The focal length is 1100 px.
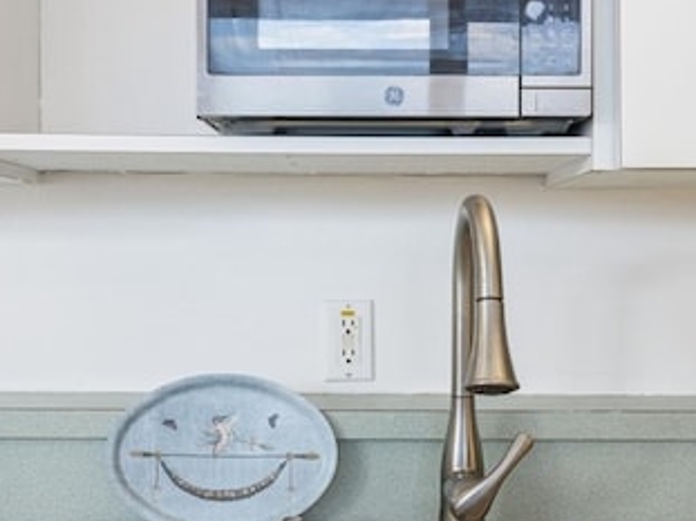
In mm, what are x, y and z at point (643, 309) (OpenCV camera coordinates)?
(398, 66, 1477)

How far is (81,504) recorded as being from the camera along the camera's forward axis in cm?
141

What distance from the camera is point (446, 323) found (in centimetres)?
148

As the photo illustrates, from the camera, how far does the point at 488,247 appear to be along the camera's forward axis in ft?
3.97

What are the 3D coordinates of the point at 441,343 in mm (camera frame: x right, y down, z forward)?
(126, 111, 1476)

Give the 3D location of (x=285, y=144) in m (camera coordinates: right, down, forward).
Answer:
(-0.07, -0.13, 1.21)

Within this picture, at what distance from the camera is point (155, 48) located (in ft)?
4.88

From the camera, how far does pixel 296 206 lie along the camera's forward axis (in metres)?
1.48

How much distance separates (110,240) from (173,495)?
35 centimetres

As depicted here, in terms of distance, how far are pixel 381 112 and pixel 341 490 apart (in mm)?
508

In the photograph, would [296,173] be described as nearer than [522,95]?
No

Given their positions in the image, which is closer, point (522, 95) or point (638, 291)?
point (522, 95)

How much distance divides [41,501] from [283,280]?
0.42m

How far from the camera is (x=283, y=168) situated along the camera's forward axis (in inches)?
55.0

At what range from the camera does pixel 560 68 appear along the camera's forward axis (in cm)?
116

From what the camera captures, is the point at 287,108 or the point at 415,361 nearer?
the point at 287,108

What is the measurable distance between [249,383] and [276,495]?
0.14 m

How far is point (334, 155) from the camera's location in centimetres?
123

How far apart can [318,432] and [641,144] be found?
535 mm

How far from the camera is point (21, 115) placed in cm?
140

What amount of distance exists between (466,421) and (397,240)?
291 mm
